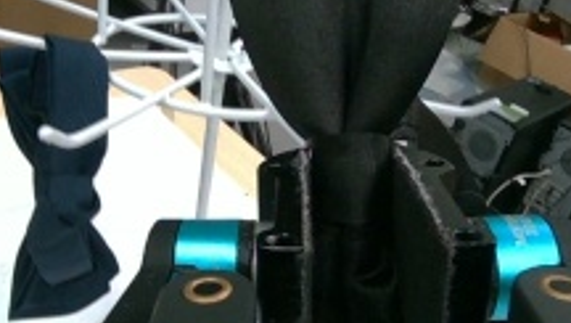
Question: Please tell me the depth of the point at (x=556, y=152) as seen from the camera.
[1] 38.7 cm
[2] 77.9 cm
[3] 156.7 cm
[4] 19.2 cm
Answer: 3

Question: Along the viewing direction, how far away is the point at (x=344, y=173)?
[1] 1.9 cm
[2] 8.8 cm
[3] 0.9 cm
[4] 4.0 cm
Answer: 2

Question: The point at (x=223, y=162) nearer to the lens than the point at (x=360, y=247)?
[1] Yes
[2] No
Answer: 2

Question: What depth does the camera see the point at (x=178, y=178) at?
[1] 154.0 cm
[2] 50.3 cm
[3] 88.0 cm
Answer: 2

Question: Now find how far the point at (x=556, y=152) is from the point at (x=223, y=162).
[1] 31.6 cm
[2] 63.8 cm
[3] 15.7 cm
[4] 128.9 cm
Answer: 4

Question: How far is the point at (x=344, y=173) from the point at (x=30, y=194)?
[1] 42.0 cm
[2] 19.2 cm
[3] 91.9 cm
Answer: 1

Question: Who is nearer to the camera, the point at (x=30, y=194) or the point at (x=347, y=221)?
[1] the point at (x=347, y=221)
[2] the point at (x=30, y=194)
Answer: 1

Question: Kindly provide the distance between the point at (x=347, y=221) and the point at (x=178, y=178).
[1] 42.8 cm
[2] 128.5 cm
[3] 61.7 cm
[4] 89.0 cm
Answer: 1

